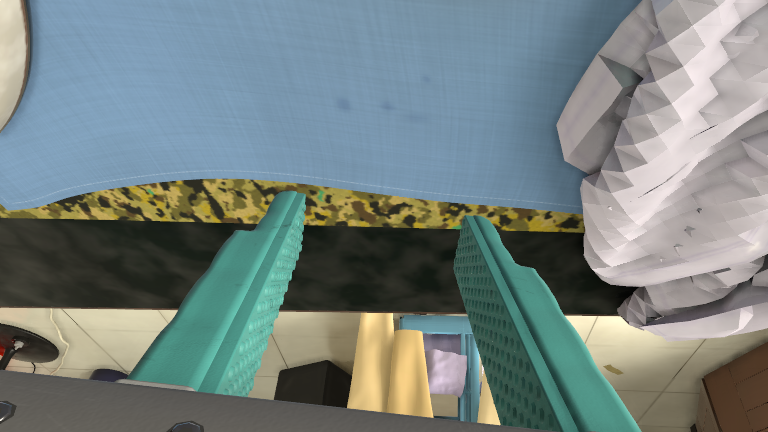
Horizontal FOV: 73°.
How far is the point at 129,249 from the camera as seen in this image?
516 millimetres

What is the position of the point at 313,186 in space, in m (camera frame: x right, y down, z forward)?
(-0.058, -0.024, 0.427)

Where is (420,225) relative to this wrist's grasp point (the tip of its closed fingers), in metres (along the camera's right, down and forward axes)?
(0.033, 0.002, 0.247)

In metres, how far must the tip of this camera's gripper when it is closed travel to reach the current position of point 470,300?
0.049

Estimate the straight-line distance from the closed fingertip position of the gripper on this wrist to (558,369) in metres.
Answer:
0.107

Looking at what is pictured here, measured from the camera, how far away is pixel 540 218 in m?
0.437

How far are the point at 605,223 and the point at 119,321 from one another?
6.950 feet

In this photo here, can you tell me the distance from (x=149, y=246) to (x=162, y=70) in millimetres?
219

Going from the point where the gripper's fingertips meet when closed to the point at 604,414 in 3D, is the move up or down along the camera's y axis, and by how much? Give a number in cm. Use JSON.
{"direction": "down", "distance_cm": 3.2}

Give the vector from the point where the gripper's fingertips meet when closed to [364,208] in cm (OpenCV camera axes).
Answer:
(-1.6, -1.3, 23.5)

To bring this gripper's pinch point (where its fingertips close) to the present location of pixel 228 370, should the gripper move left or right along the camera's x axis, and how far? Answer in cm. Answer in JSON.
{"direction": "left", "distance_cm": 2.8}

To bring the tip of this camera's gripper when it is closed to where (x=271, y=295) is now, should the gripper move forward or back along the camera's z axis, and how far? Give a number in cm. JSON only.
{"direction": "back", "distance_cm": 6.6}

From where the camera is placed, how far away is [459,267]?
0.658 feet

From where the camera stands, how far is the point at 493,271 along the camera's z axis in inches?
6.21

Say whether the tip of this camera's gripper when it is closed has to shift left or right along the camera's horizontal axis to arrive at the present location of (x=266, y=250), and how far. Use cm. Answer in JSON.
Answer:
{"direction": "left", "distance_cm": 3.2}

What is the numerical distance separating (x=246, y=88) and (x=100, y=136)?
133 millimetres

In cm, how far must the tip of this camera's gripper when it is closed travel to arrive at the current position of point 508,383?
9.3

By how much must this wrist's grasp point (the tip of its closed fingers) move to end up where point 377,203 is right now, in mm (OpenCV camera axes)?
(-4, -17, 229)

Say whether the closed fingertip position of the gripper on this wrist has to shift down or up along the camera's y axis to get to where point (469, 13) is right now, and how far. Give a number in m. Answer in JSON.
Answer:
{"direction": "up", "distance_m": 0.124}

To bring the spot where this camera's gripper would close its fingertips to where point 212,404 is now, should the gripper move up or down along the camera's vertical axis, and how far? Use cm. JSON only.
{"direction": "down", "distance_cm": 2.0}
